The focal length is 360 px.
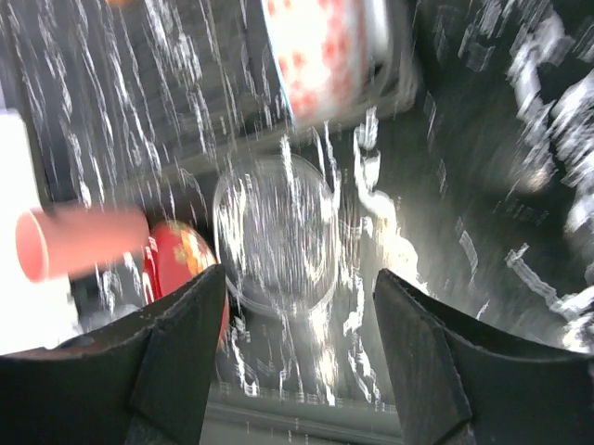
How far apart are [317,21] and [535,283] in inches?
8.18

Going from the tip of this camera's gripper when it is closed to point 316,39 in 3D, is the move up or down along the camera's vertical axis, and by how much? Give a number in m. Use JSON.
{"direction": "up", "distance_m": 0.123}

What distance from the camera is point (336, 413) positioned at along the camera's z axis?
34.1 centimetres

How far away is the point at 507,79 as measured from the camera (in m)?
0.225

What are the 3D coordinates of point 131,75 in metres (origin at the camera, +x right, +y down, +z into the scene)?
(-0.211, -0.188, 0.448)

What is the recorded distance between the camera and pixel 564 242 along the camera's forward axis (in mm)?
220

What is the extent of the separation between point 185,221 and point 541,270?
1.157 ft

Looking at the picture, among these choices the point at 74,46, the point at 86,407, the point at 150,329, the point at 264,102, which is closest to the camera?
the point at 86,407

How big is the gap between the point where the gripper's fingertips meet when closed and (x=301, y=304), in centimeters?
20.4

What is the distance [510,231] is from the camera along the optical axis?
236mm

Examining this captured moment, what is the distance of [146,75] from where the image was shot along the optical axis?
431mm

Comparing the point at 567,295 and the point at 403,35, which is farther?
the point at 403,35

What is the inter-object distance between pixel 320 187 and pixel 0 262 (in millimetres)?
550

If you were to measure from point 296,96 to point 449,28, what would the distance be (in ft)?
0.377

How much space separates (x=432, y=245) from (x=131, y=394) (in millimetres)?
238

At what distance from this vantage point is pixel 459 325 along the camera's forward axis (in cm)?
8.4

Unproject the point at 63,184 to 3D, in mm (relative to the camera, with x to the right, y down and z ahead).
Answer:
(-393, -69, 597)

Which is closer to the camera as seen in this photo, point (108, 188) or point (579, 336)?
point (579, 336)

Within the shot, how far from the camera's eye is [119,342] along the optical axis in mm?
73

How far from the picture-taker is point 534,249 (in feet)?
0.754

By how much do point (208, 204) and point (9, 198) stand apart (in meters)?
0.397

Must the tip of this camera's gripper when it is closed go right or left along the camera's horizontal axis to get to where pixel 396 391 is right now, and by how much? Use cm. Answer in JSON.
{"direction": "right", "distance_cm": 3.1}

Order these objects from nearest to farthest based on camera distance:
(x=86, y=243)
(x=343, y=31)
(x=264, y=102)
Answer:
(x=343, y=31)
(x=264, y=102)
(x=86, y=243)

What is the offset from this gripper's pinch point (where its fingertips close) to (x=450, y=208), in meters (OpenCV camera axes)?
(0.108, -0.032, 0.107)

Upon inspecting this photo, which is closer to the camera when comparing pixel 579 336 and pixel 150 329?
pixel 150 329

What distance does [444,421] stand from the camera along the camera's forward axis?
74mm

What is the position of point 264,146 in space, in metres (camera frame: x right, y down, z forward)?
(-0.034, -0.076, 0.342)
